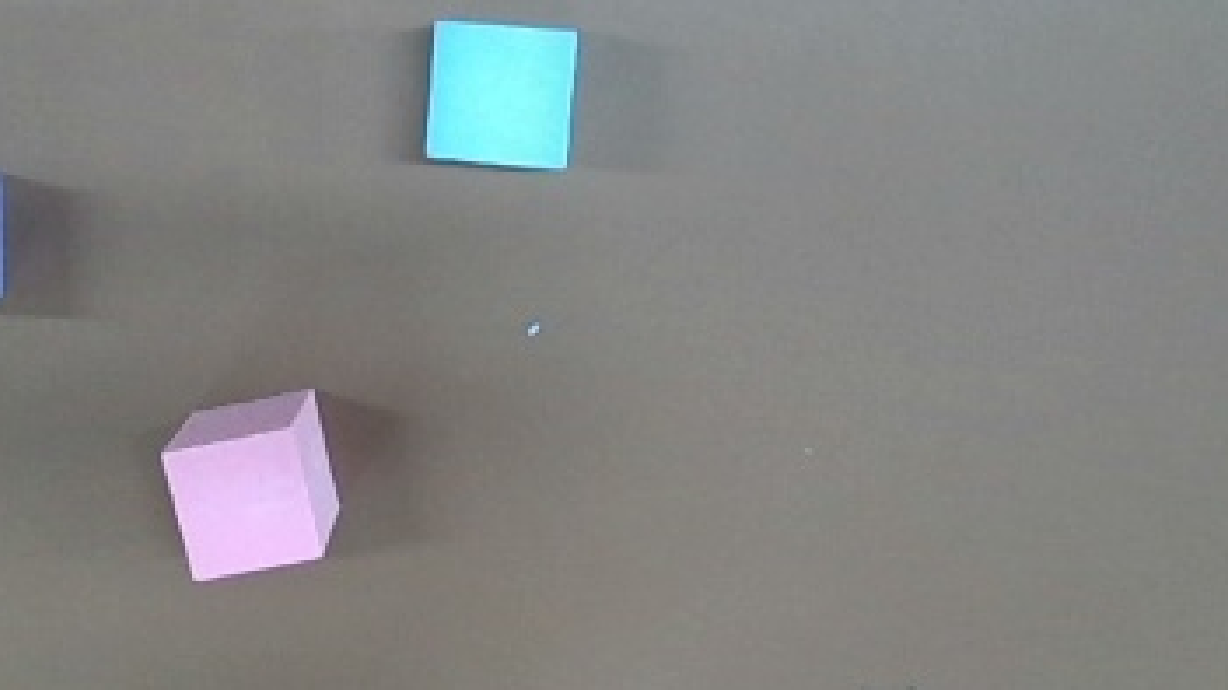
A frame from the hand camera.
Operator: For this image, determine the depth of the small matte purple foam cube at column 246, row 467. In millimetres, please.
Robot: 589 mm
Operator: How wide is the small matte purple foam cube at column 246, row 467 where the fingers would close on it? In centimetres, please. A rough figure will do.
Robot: 7 cm
